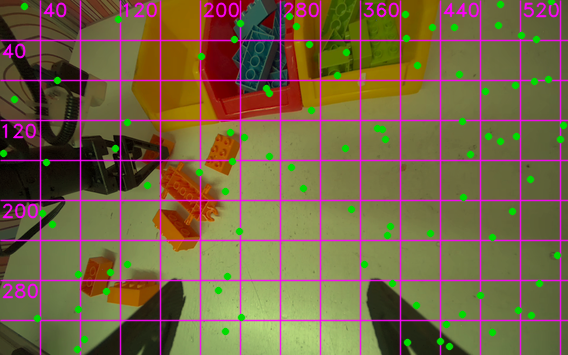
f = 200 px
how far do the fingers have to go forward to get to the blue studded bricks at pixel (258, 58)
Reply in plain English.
22.2 cm forward.
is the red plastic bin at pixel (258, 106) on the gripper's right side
No.
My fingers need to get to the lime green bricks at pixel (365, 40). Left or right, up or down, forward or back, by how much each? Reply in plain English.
10.8 cm right, 11.6 cm up and 20.1 cm forward from the fingertips.
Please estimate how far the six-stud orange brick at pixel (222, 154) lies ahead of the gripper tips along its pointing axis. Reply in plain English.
The six-stud orange brick at pixel (222, 154) is 20.2 cm ahead.
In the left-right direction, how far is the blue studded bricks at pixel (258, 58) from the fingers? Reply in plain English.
Maybe 1.4 cm left.
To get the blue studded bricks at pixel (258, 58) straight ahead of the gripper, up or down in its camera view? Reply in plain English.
Direction: up.
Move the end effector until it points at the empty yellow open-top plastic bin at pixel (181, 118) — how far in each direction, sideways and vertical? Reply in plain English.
Move 13.4 cm left and 2.6 cm up.
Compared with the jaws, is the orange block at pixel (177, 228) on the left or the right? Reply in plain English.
Left!
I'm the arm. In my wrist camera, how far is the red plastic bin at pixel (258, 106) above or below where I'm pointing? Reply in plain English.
Estimate: 4.9 cm up.
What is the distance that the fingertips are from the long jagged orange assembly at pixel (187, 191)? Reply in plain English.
Roughly 23.1 cm.
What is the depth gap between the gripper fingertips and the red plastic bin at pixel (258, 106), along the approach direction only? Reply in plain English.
20.7 cm along the approach axis.
